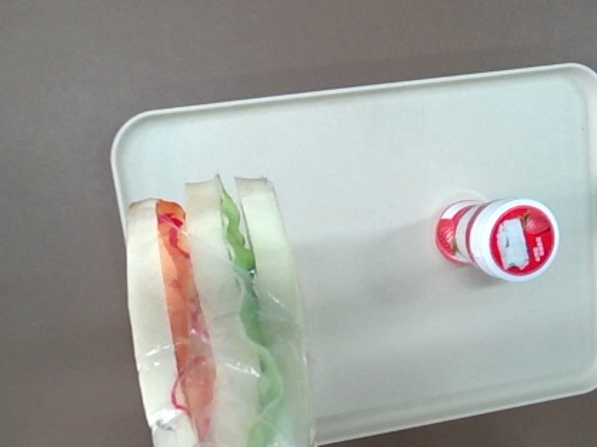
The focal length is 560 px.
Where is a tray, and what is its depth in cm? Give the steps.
Location: (422, 340)
Edge pixels: (355, 89), (393, 429)
Span in the image = sqrt((393 - 355)^2 + (429 - 89)^2) = 342 px
True span: about 26.7 cm
Depth = focal length * true span / span in the image = 560 * 26.7 / 342 = 43.7 cm
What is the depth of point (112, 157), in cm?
38.1
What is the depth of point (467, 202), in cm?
41.8
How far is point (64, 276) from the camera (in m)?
0.398
